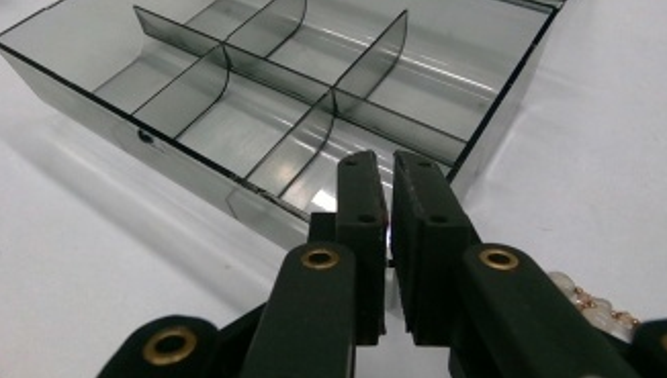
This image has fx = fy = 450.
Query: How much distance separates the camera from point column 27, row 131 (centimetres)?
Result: Roughly 20.6 centimetres.
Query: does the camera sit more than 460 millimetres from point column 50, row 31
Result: No.
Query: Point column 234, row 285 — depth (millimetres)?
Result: Roughly 155 millimetres.
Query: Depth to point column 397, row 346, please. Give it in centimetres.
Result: Roughly 13.7 centimetres.
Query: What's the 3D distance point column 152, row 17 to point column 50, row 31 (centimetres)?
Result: Roughly 4.4 centimetres.
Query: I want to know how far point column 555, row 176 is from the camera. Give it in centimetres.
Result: Roughly 16.9 centimetres.
